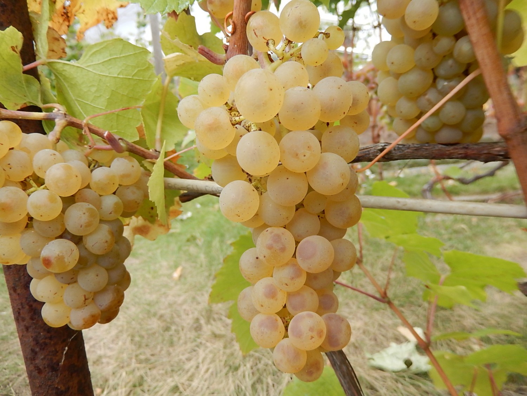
Seen from the camera, the green grape leaf near (106, 85) lies at a depth of 8 inches.
Between the spot at (117, 112) and the grapevine stem near (423, 117), the more distant from the lens is the spot at (117, 112).
Of the spot at (286, 247) and the spot at (402, 53), the one in front from the camera's view is the spot at (286, 247).
Measured point to point, the green grape leaf near (106, 85) and the grapevine stem near (423, 117) are 6 inches apart.
